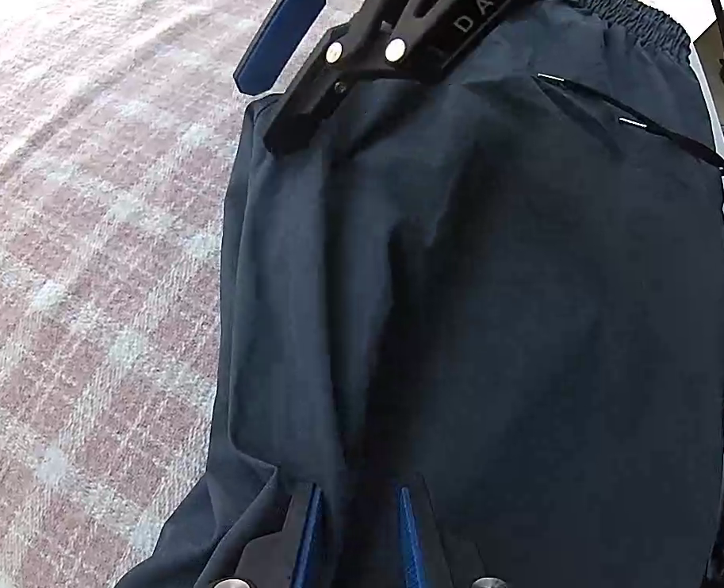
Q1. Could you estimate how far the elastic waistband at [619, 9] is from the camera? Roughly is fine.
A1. 0.32 meters

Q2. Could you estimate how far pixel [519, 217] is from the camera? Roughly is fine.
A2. 0.20 meters

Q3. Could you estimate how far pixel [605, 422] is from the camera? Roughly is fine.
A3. 0.16 meters

